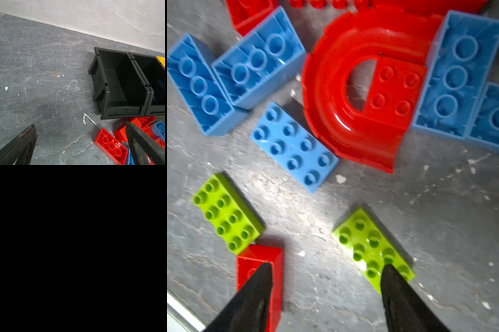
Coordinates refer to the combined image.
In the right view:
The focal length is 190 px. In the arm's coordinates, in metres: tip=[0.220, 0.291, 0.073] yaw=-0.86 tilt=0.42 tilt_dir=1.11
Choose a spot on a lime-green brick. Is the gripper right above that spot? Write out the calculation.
Lime-green brick: at (369, 247)
Spot straight below the gripper: (337, 227)
Error right in the image ≈ 0.026 m
Error up in the image ≈ -0.010 m
Image right, in the arm's axes = (cos(yaw), sin(yaw)) = (cos(-0.86), sin(-0.86)) = (0.652, -0.758)
Image up, in the arm's axes = (-sin(yaw), cos(yaw)) = (0.758, 0.652)
Move = error right × image right + error up × image up = 0.026 × (0.652, -0.758) + (-0.010) × (0.758, 0.652) = (0.009, -0.026) m
Goal = tip + move = (0.220, 0.291) + (0.009, -0.026) = (0.229, 0.265) m
Distance to move = √(0.009² + (-0.026)²) = 0.028 m
Lined up (within 0.02 m)? 0.028 ≥ 0.02, so no
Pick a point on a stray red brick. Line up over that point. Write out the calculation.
Stray red brick: at (260, 256)
Spot straight below the gripper: (337, 227)
Error right in the image ≈ -0.060 m
Error up in the image ≈ -0.021 m
Image right, in the arm's axes = (cos(yaw), sin(yaw)) = (cos(-0.86), sin(-0.86)) = (0.652, -0.758)
Image up, in the arm's axes = (-sin(yaw), cos(yaw)) = (0.758, 0.652)
Move = error right × image right + error up × image up = -0.060 × (0.652, -0.758) + (-0.021) × (0.758, 0.652) = (-0.055, 0.032) m
Goal = tip + move = (0.220, 0.291) + (-0.055, 0.032) = (0.165, 0.323) m
Distance to move = √((-0.055)² + 0.032²) = 0.064 m
Lined up before the move (within 0.02 m)? 0.064 ≥ 0.02, so no
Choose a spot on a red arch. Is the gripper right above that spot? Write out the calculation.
Red arch: at (360, 94)
Spot straight below the gripper: (337, 227)
Error right in the image ≈ 0.018 m
Error up in the image ≈ 0.097 m
Image right, in the arm's axes = (cos(yaw), sin(yaw)) = (cos(-0.86), sin(-0.86)) = (0.652, -0.758)
Image up, in the arm's axes = (-sin(yaw), cos(yaw)) = (0.758, 0.652)
Move = error right × image right + error up × image up = 0.018 × (0.652, -0.758) + 0.097 × (0.758, 0.652) = (0.085, 0.050) m
Goal = tip + move = (0.220, 0.291) + (0.085, 0.050) = (0.305, 0.341) m
Distance to move = √(0.085² + 0.050²) = 0.099 m
Lined up (within 0.02 m)? 0.099 ≥ 0.02, so no
